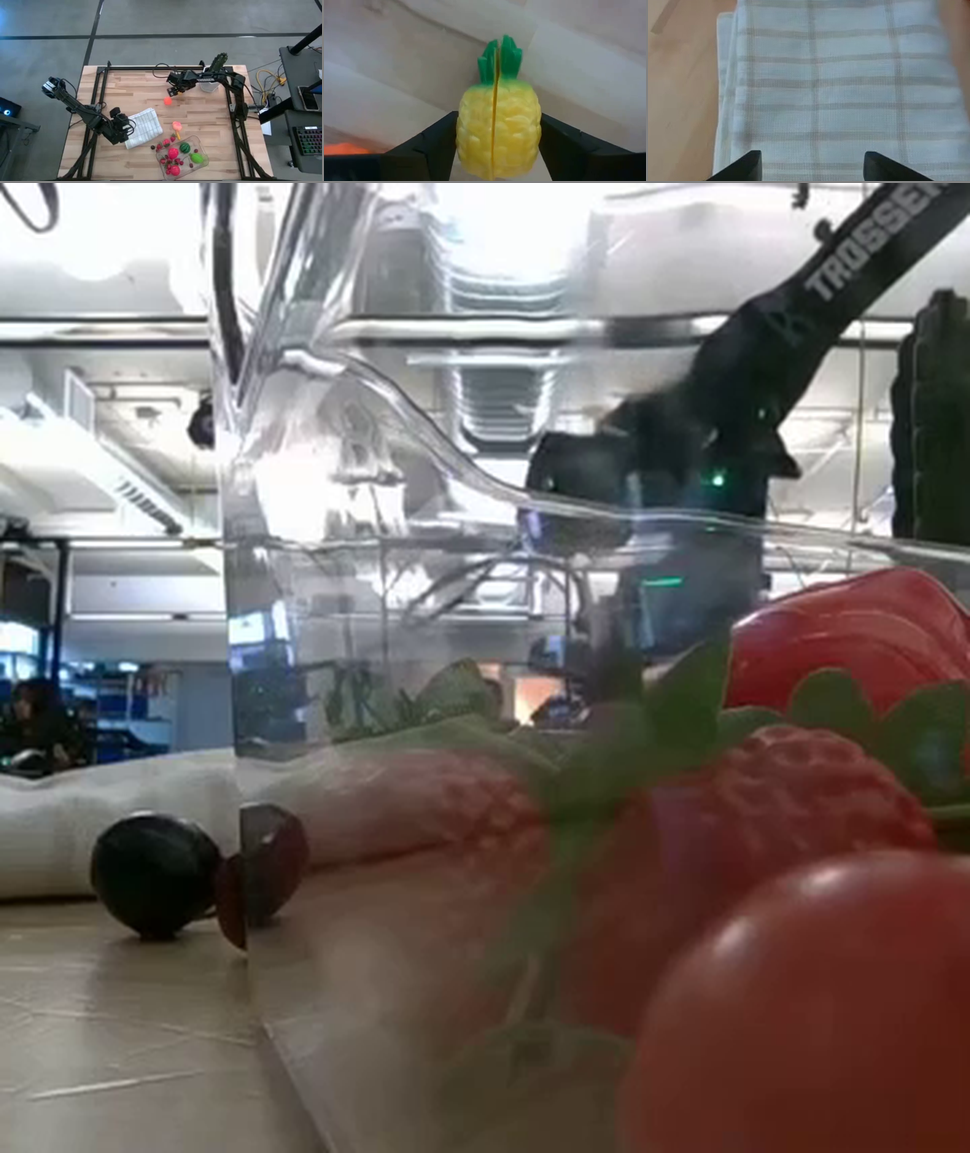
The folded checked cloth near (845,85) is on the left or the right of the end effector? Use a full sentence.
With respect to the fingers, the folded checked cloth near (845,85) is located on the right.
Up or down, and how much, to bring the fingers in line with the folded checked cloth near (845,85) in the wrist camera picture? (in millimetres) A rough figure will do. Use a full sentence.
The TCP, moving up or down in the tool frame to center on the folded checked cloth near (845,85), needs to go 4 millimetres up.
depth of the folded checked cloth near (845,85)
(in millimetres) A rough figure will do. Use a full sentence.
The folded checked cloth near (845,85) is at a depth of 208 millimetres.
